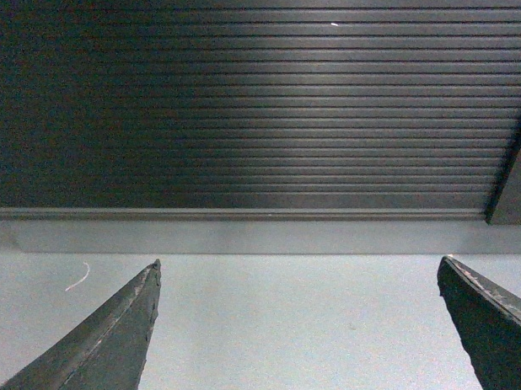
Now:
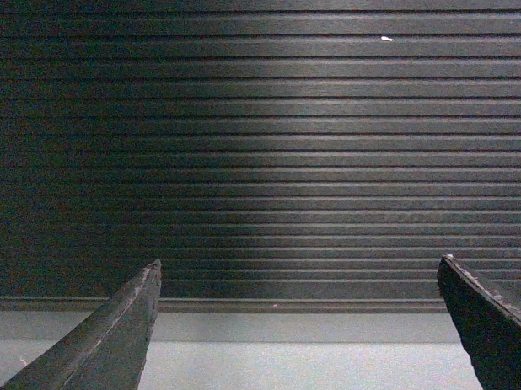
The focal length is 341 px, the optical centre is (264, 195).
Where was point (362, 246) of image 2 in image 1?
[330, 168]
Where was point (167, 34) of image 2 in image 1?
[204, 24]
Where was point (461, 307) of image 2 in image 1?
on the gripper
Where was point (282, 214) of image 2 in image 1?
[275, 144]
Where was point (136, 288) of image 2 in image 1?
on the gripper
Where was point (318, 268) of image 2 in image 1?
[300, 185]
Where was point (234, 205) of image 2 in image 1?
[243, 137]
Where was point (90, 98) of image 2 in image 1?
[154, 65]
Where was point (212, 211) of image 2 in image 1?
[228, 142]
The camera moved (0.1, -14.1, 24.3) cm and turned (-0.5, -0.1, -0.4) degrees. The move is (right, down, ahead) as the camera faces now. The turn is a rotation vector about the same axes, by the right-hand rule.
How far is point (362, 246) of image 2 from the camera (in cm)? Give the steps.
Same point in image 1: (330, 168)
Lens distortion: small
With the camera's turn undone = (330, 168) rotated by (0.5, 0.1, 0.4) degrees = (331, 165)
Parallax in y = 165 - 246 = -81 px
Pixels from centre = 165 - 195 = -30 px
Depth = (focal length · move down - pixels from centre · move ahead) / parallax = (341 · (-14.1) - (-30) · 24.3) / (-81) = (-4808.1 - (-729)) / (-81) = -4079.1 / (-81) = 50.4 cm
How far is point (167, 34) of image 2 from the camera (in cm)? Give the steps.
Same point in image 1: (204, 24)
Lens distortion: small
With the camera's turn undone = (204, 24) rotated by (0.5, 0.1, 0.4) degrees = (206, 20)
Parallax in x = 206 - 167 = 39 px
Pixels from centre = 206 - 264 = -58 px
Depth = (focal length · move right - pixels from centre · move ahead) / parallax = (341 · 0.1 - (-58) · 24.3) / 39 = (34.1 - (-1409.4)) / 39 = 1443.5 / 39 = 37.0 cm
